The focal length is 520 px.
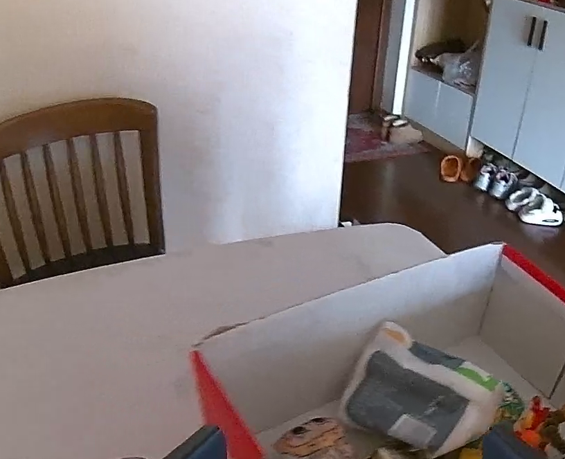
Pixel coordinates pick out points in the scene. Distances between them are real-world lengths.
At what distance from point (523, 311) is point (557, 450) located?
0.14m

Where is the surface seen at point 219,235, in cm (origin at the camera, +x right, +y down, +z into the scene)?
(-17.2, 1.3, 142.3)

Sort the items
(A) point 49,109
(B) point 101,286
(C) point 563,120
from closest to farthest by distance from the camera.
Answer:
(B) point 101,286, (A) point 49,109, (C) point 563,120

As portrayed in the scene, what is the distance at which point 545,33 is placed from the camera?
199.0 cm

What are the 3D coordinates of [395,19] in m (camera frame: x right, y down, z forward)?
(0.633, -1.288, 2.909)

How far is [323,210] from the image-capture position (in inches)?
60.04

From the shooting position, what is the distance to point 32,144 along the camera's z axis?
1.02 metres

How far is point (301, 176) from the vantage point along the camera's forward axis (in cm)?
143.9

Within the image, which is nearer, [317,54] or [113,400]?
[113,400]

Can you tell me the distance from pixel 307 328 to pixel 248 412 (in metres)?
0.08

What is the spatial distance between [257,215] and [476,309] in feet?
3.38

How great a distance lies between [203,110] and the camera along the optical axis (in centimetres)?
123.1

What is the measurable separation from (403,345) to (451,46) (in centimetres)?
296.6

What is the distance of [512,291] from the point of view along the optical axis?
41.8cm

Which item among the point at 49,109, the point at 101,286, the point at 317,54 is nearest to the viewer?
the point at 101,286

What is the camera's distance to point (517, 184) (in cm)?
232.2

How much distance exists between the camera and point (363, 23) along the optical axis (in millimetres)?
2966

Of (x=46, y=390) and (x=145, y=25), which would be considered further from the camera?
(x=145, y=25)

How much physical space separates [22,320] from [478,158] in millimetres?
2531

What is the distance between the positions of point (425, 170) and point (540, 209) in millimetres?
687

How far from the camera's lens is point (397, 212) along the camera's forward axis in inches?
89.01

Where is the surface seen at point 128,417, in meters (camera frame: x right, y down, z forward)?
(-0.131, 0.149, 0.395)

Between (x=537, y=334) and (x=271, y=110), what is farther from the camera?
(x=271, y=110)
